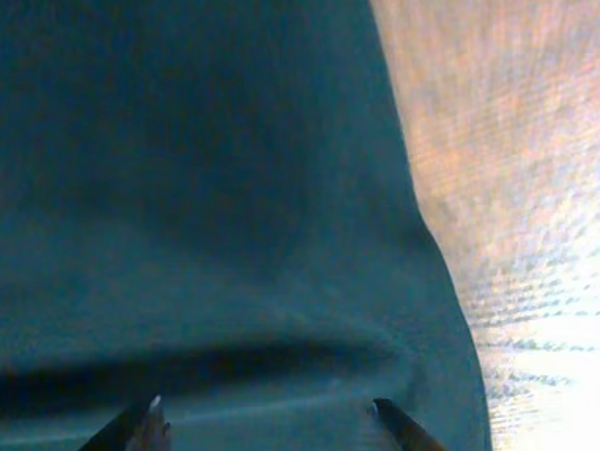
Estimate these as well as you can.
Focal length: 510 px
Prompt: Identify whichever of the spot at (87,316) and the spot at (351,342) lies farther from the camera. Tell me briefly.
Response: The spot at (87,316), it's more distant.

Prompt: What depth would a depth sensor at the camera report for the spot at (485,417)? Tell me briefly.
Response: 15.5 cm, roughly.

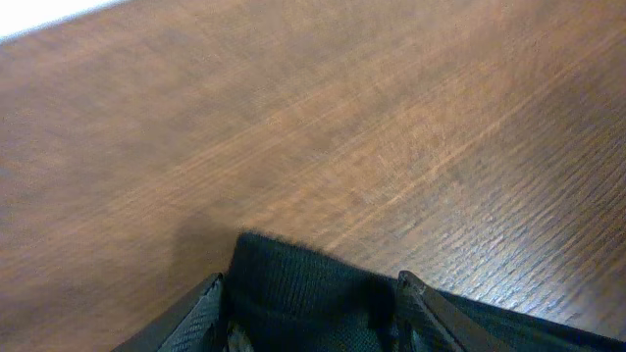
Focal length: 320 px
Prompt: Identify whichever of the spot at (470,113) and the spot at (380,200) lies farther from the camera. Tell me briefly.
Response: The spot at (470,113), it's more distant.

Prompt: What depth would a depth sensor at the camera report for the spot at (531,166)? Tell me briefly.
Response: 14.1 cm, roughly.

